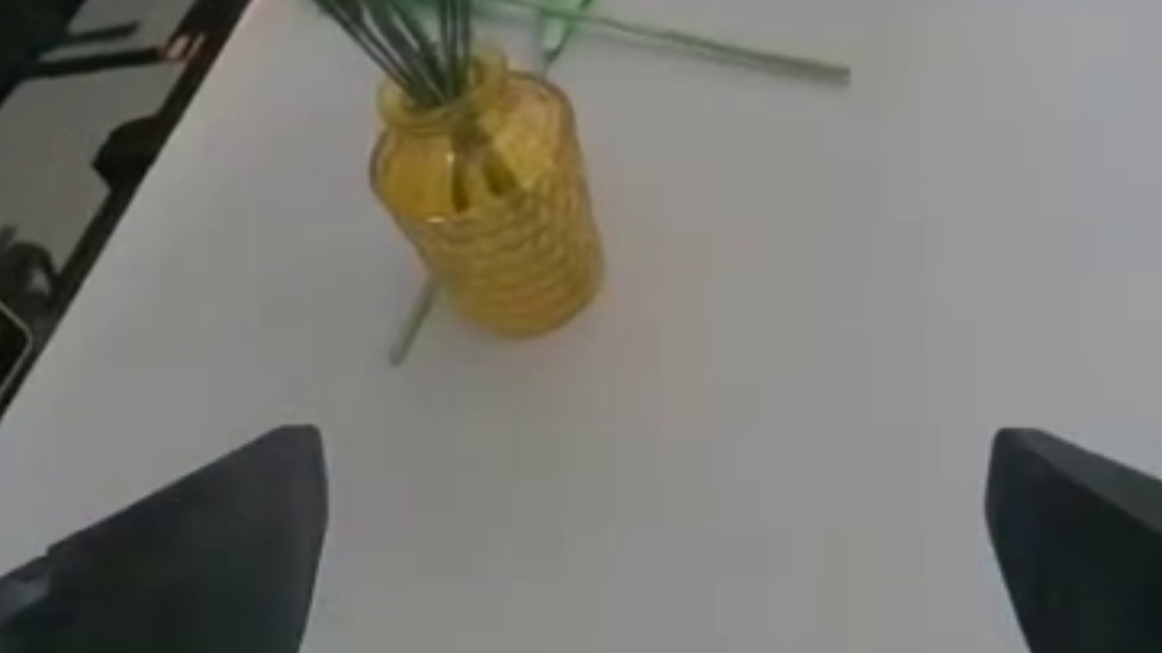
The yellow vase: how wide? 2.6 inches
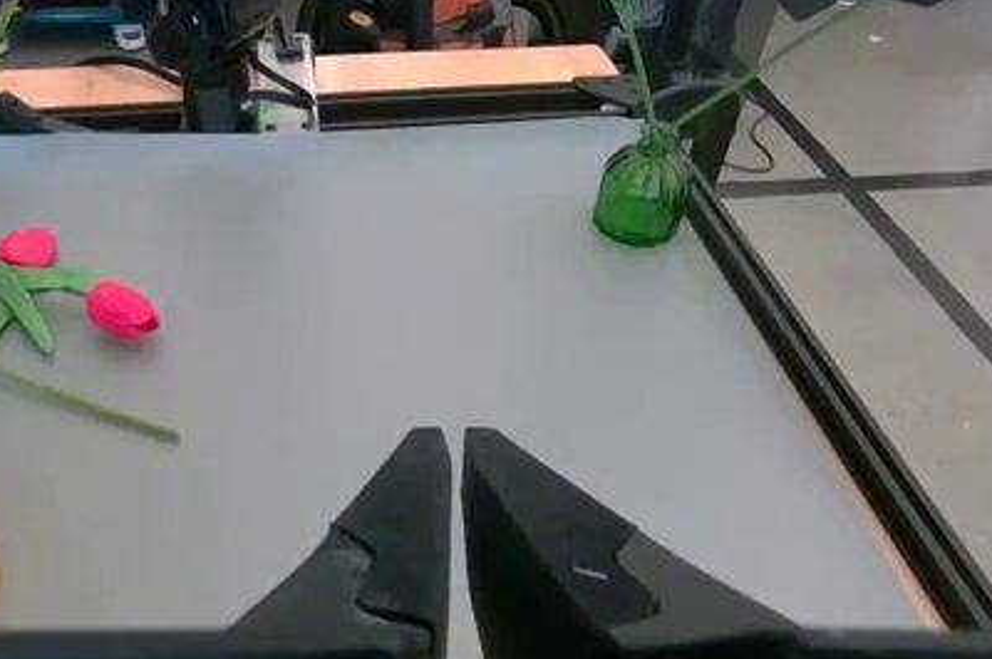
The green vase: how wide? 2.4 inches
